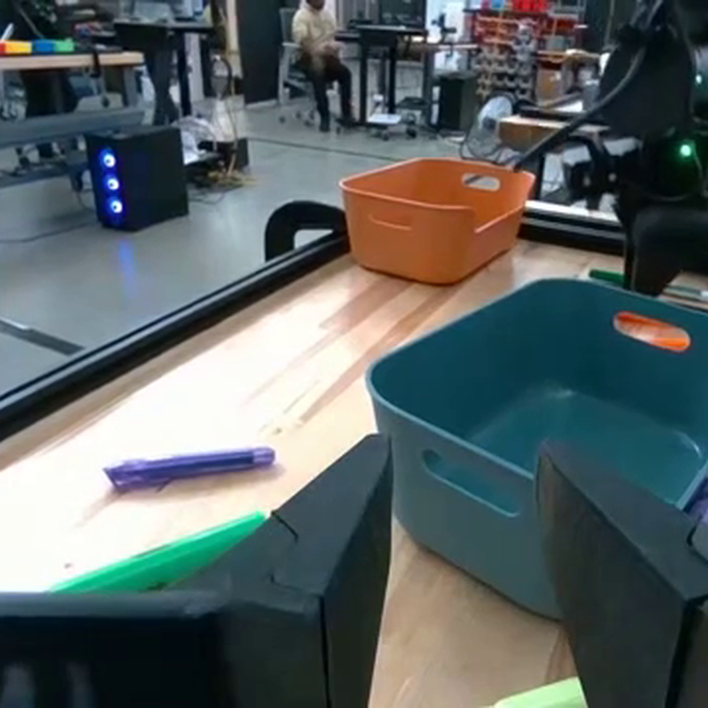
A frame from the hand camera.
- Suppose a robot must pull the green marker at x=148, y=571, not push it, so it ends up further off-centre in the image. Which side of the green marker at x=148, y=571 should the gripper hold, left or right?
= left
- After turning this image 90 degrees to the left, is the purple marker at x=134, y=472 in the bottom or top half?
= bottom
